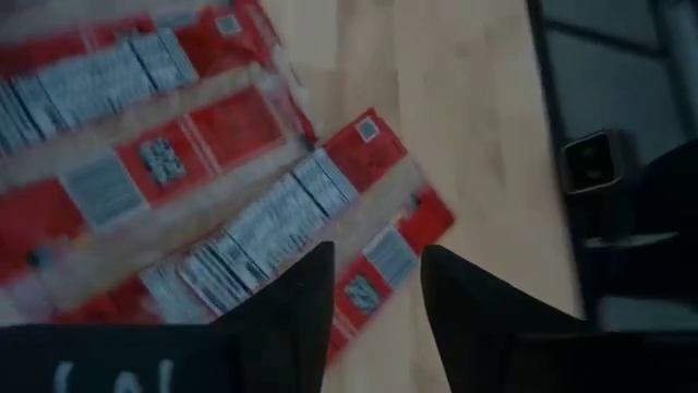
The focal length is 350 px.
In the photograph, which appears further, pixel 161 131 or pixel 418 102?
pixel 418 102

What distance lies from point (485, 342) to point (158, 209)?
0.569 feet

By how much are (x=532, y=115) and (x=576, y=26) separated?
0.136 meters

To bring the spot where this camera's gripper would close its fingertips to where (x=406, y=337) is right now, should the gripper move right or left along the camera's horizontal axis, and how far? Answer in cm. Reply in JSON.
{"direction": "right", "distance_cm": 2.6}

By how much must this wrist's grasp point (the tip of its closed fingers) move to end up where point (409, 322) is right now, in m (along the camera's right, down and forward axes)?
(0.029, 0.062, 0.124)

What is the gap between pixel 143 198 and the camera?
0.183m

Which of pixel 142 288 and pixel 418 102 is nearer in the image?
pixel 142 288

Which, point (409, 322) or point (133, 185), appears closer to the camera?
point (133, 185)

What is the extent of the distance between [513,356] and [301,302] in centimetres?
3.8

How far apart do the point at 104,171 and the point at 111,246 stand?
0.129 feet

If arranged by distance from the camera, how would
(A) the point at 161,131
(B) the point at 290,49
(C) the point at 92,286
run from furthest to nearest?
1. (B) the point at 290,49
2. (A) the point at 161,131
3. (C) the point at 92,286

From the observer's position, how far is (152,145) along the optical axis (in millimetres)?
192

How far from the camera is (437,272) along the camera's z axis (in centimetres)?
9.0

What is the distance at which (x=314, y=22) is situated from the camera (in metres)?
0.279

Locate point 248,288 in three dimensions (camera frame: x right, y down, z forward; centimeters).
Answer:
(-5.5, 4.8, 18.9)

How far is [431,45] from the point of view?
0.307m

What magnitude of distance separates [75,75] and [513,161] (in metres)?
0.310

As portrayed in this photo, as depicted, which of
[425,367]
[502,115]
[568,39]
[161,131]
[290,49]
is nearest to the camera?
[161,131]

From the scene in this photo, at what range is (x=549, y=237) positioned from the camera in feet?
0.940

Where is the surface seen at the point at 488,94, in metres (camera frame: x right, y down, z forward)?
(0.121, -0.093, 0.310)

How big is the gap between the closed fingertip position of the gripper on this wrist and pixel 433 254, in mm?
17

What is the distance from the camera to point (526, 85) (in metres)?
0.326

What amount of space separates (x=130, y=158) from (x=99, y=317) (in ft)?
0.264

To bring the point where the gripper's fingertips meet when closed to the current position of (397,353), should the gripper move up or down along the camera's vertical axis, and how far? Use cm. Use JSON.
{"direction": "down", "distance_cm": 7.9}

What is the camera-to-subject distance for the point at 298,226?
207 mm

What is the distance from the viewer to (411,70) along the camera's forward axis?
29.3cm

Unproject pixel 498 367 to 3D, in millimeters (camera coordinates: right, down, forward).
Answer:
(27, 30, 64)
